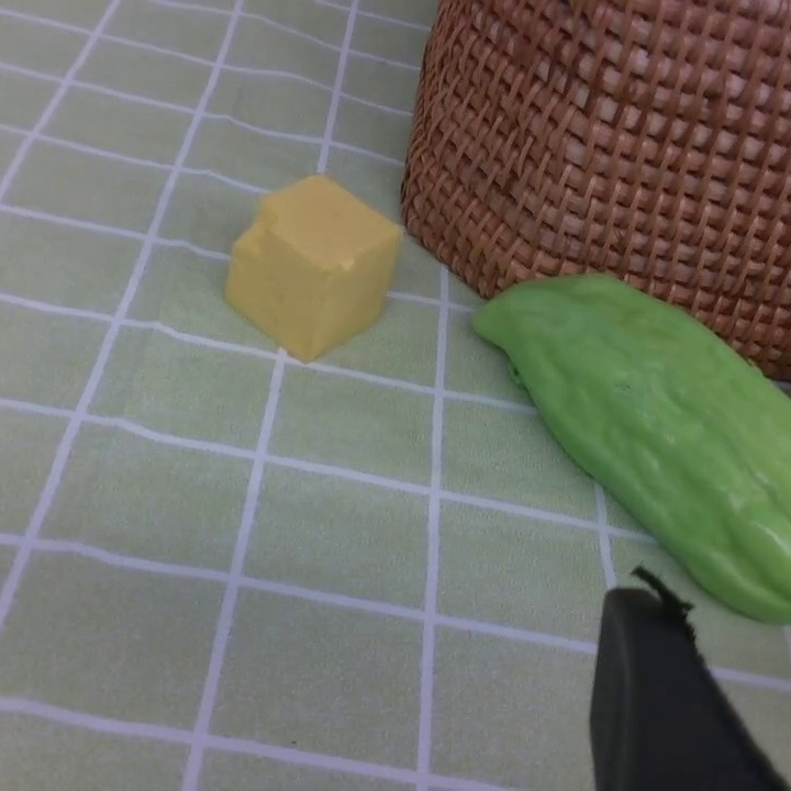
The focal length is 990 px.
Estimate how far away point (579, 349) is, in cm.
27.7
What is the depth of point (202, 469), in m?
0.261
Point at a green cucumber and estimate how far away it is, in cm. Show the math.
Pixel: (687, 450)
Edge pixels: (619, 503), (753, 366)
Apparent size = √((753 − 619)² + (503 − 366)²) = 192 px
True size ≈ 5.1 cm
Distance from the camera = focal length × true size / apparent size = 990 × 5.1 / 192 = 26.3 cm
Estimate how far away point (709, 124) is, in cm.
27.4
